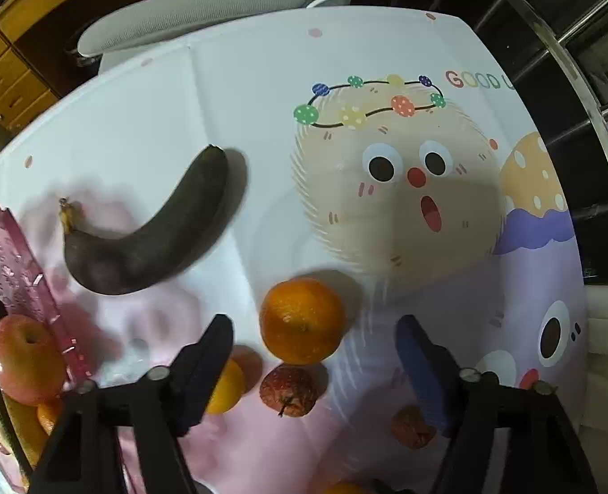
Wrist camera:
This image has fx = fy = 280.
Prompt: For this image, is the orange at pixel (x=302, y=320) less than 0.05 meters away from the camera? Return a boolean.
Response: false

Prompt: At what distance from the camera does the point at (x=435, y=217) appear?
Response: 0.176 meters

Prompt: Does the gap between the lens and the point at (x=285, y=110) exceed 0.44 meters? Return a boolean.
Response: false

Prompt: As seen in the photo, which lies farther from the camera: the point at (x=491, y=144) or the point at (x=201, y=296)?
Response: the point at (x=491, y=144)

